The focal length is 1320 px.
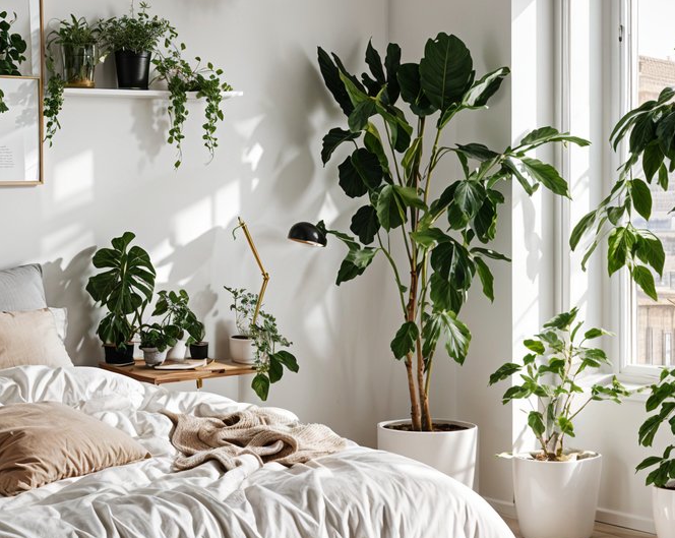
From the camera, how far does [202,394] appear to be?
4300mm

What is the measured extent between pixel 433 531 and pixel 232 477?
20.7 inches

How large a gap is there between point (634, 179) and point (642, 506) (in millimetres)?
1282

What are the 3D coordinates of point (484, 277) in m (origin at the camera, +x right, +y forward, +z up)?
(0.56, 5.03, -0.03)

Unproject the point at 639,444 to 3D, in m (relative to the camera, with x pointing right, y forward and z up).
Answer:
(1.14, 5.00, -0.67)

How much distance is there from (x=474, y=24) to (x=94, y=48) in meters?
1.55

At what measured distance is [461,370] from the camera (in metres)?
5.52

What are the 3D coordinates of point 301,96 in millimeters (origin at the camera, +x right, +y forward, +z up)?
(-148, 5415, 706)

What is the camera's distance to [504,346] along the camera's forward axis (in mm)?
5302

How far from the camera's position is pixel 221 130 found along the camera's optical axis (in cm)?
518

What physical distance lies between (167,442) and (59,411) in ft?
1.03

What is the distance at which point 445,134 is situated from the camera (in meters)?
5.48

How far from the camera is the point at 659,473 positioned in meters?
4.64

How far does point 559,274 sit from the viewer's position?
17.7 ft

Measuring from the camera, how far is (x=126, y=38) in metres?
4.80

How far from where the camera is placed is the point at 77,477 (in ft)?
11.0

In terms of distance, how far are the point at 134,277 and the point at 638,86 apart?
2.15m

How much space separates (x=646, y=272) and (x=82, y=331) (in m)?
2.09
